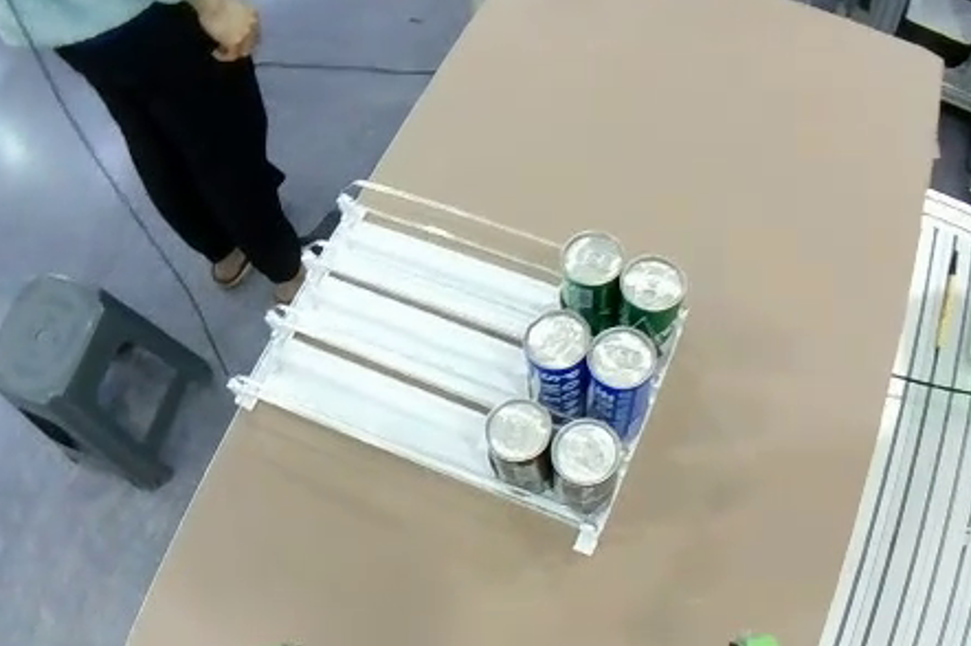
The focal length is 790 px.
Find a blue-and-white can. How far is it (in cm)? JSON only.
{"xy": [556, 339], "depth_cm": 60.7}
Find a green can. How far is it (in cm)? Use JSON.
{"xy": [592, 260], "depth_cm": 63.0}
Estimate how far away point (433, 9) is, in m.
2.173
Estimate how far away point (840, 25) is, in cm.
89.9
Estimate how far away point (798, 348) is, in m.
0.746
